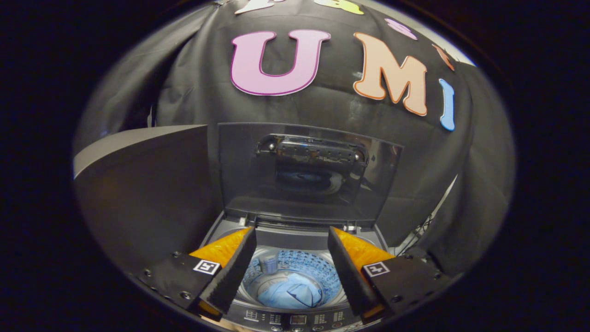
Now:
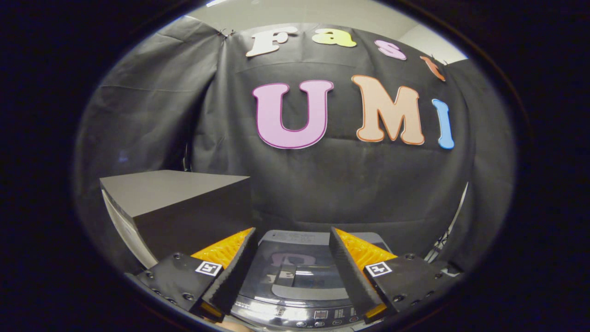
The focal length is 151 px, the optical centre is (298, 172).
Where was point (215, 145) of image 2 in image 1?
[181, 97]
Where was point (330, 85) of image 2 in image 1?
[326, 35]
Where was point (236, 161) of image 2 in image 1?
[204, 112]
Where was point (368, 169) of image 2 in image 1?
[361, 130]
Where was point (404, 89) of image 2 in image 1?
[412, 59]
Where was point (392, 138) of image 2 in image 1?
[394, 100]
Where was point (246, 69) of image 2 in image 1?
[231, 23]
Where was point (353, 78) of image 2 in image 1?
[355, 34]
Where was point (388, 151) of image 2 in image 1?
[386, 113]
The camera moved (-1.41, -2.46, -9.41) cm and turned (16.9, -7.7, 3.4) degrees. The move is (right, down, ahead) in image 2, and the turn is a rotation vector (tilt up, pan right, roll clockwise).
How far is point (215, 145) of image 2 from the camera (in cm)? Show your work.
In image 1: (181, 97)
Lens distortion: too large to triangulate
Depth by eye ≈ 56.4 cm
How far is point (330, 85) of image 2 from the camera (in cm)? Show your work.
In image 1: (326, 35)
Lens distortion: too large to triangulate
Depth by eye ≈ 44.5 cm
